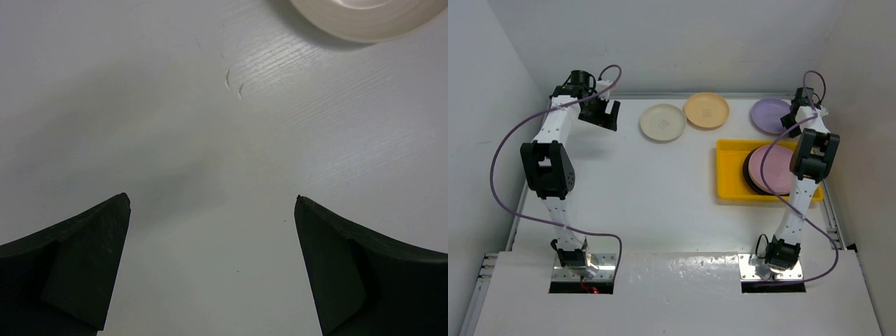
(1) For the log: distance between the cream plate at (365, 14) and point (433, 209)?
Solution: around 23.7 cm
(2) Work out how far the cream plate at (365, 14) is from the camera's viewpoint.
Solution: around 24.5 cm
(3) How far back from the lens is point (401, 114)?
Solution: around 28.4 cm
